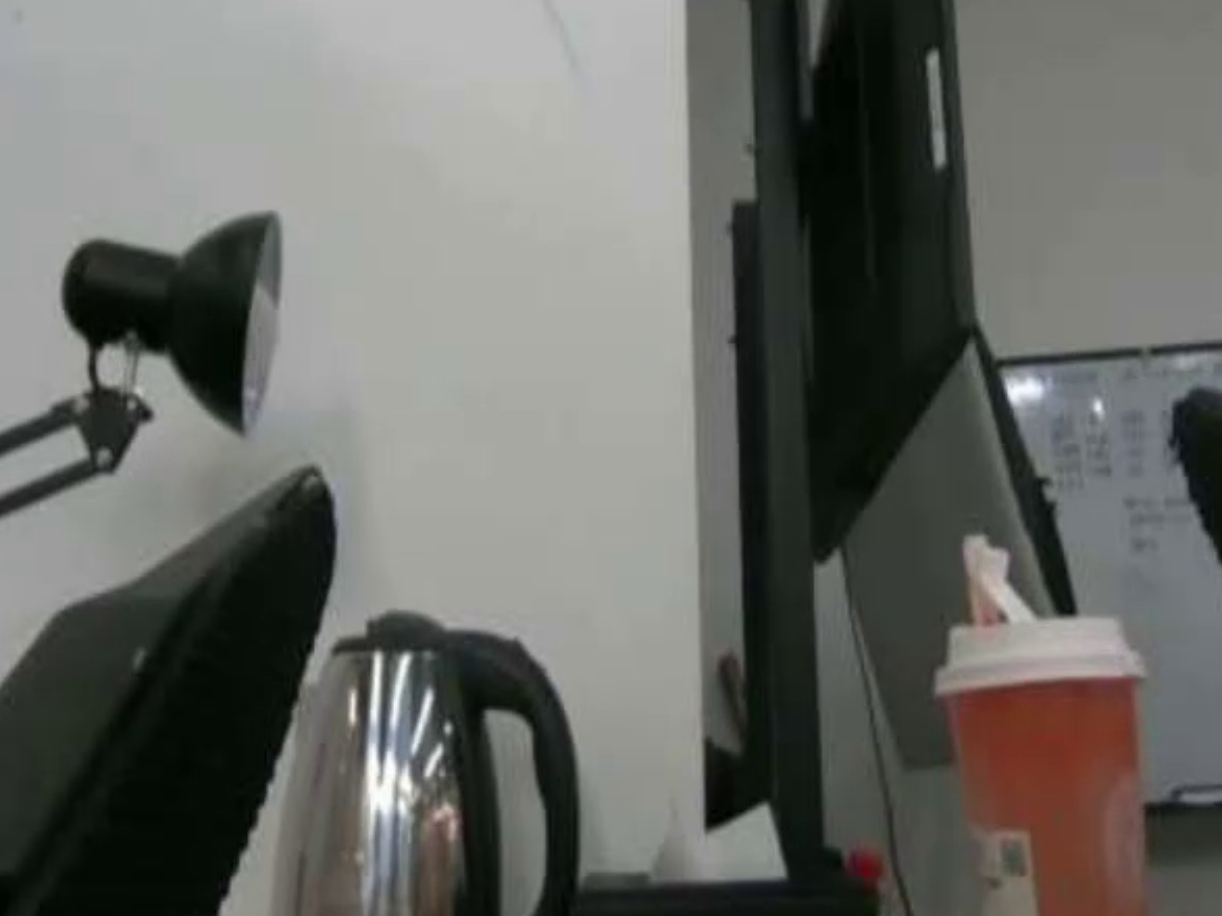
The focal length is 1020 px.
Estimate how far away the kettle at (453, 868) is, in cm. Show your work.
Real span ~ 20.0 cm
Edges: (275, 856), (580, 878)
Span in pixels = sqrt((580 - 275)**2 + (878 - 856)**2) = 306 px
Depth = focal length * real span / span in pixels = 1020 * 20.0 / 306 = 66.7 cm
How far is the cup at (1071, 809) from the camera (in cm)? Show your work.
Real span ~ 7.0 cm
Edges: (964, 814), (1141, 806)
Span in pixels = sqrt((1141 - 964)**2 + (814 - 806)**2) = 177 px
Depth = focal length * real span / span in pixels = 1020 * 7.0 / 177 = 40.3 cm
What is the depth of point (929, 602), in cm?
181.8
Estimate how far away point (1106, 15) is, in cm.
303.5
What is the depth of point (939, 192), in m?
0.827
